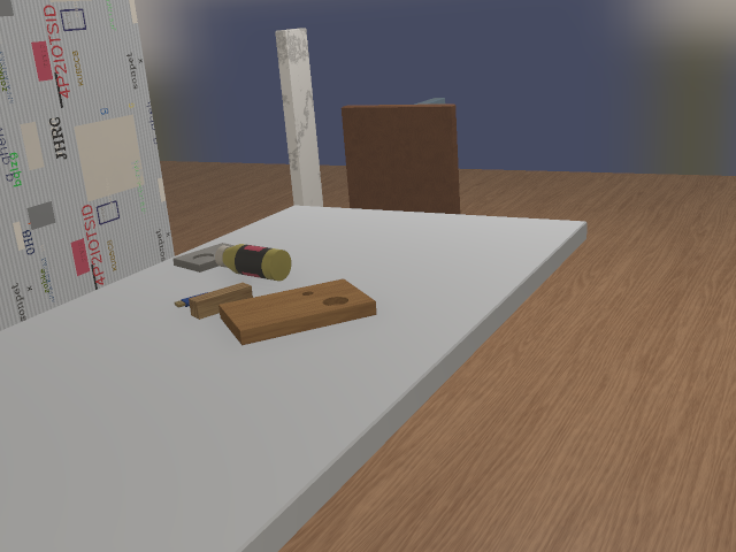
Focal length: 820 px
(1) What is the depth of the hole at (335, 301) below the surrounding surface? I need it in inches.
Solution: 0.4
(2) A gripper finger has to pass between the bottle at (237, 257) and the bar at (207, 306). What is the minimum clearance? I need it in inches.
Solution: 2.2
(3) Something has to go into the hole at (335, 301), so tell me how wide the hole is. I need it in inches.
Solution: 1.2
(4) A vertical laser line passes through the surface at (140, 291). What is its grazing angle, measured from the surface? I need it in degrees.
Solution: 90
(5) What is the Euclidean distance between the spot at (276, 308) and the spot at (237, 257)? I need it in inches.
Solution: 7.6
